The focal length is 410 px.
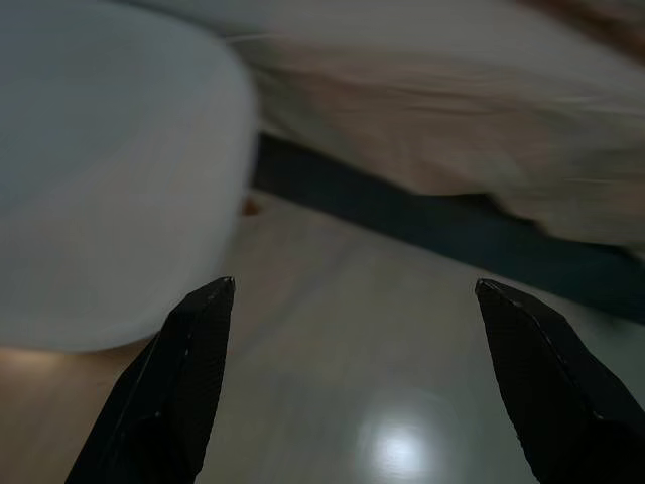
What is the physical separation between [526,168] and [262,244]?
0.535 m

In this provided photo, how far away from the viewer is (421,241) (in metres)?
0.834

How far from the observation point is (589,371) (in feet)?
0.234

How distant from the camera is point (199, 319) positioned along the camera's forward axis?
0.086 metres

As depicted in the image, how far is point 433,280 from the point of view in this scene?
0.836 meters

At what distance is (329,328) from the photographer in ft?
2.629

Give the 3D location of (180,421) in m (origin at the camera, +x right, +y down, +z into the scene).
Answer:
(-0.024, 0.032, 0.071)

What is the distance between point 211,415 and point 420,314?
2.498 ft

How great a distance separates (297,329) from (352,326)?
0.106 m

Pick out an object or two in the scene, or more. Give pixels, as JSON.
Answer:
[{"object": "glossy floor", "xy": [382, 383]}]

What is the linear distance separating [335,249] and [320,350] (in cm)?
21.2

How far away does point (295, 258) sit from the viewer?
869 mm

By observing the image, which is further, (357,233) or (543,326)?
(357,233)

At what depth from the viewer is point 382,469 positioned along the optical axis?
0.680 m

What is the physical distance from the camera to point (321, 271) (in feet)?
2.799

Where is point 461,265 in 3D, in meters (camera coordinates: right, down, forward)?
(0.287, 0.059, 0.843)

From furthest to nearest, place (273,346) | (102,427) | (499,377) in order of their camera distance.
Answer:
(273,346), (499,377), (102,427)

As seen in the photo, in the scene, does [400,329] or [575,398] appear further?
[400,329]
